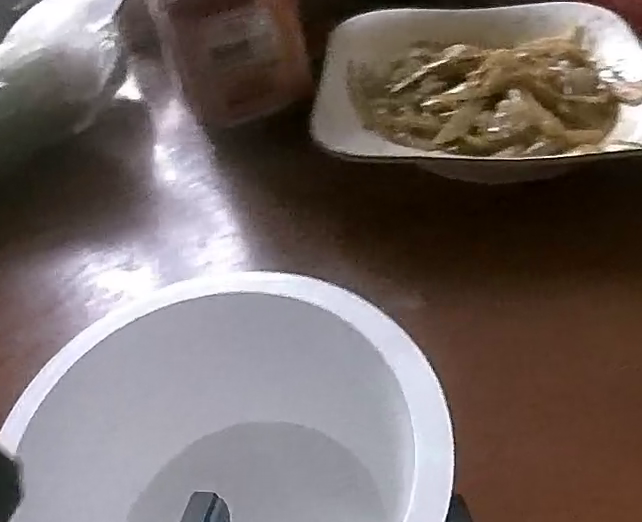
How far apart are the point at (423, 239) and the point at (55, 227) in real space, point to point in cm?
18.8cm
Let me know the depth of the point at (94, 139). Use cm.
36.6cm
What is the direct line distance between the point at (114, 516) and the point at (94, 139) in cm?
27.2cm
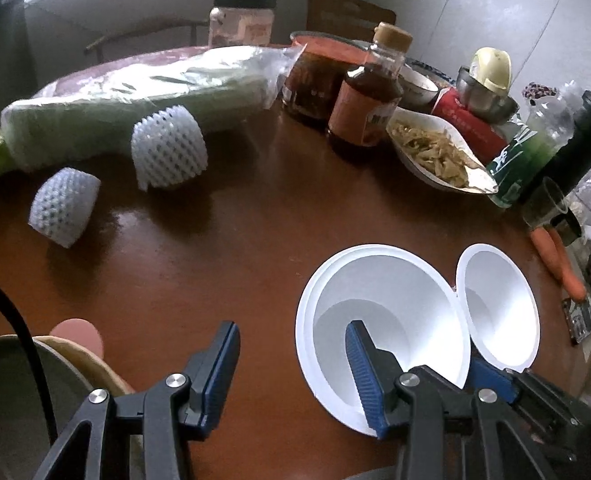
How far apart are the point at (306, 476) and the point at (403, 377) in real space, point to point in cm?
11.7cm
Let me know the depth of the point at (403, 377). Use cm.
7.4cm
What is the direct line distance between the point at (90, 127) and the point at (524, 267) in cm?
51.2cm
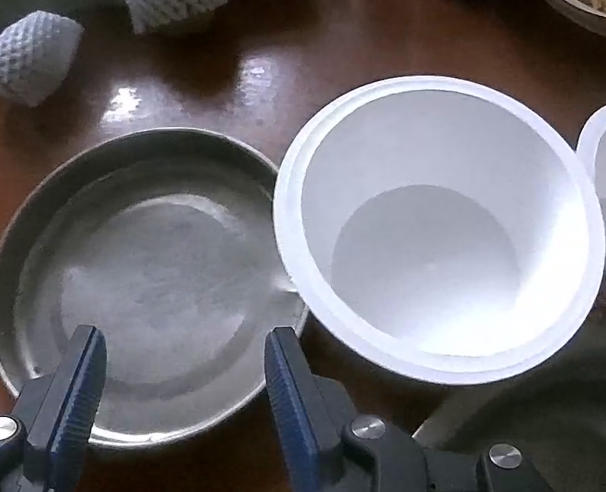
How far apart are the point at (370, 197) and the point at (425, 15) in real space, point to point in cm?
15.2cm
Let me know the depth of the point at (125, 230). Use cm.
20.1cm
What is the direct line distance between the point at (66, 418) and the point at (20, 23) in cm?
25.5cm
